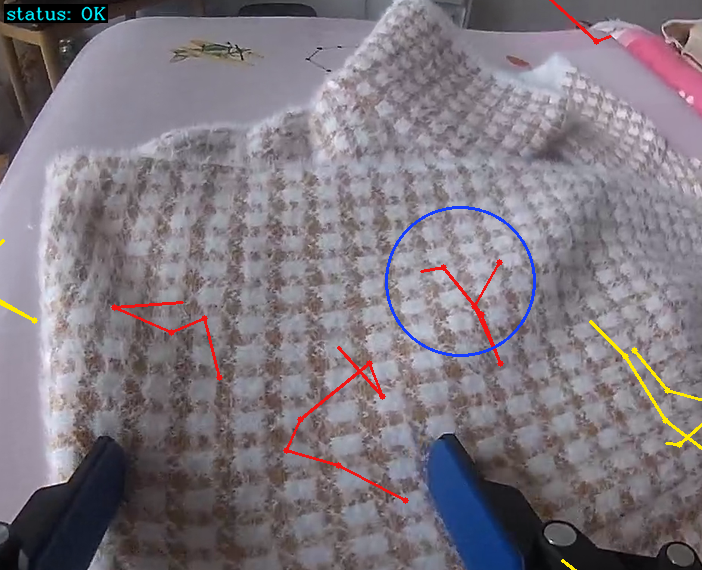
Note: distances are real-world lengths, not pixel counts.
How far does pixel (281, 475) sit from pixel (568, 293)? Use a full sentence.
The distance separating pixel (568, 293) and pixel (281, 475) is roughly 4.7 inches.

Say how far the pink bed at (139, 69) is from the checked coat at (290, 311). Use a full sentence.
The checked coat at (290, 311) lies at a distance from the pink bed at (139, 69) of about 9.6 inches.

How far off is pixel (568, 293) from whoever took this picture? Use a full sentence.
The photo places pixel (568, 293) at a depth of 6.2 inches.

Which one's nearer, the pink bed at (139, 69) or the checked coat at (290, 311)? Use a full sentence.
Between the checked coat at (290, 311) and the pink bed at (139, 69), the nearer to the camera turns out to be the checked coat.

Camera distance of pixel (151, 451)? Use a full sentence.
From the viewpoint of this photo, pixel (151, 451) is 4.1 inches away.

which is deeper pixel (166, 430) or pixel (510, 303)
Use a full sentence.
Ranking pixel (166, 430) and pixel (510, 303) by depth, the farther comes out as pixel (510, 303).

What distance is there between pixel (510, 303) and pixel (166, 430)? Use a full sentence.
Pixel (166, 430) lies at a distance from pixel (510, 303) of about 4.5 inches.

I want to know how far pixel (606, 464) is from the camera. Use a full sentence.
The camera is separated from pixel (606, 464) by 4.7 inches.

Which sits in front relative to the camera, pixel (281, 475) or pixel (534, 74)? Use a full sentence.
For pixel (281, 475) versus pixel (534, 74), closer to the camera is pixel (281, 475).

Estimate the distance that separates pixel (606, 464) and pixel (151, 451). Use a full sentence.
The distance from pixel (606, 464) to pixel (151, 451) is 5.2 inches.

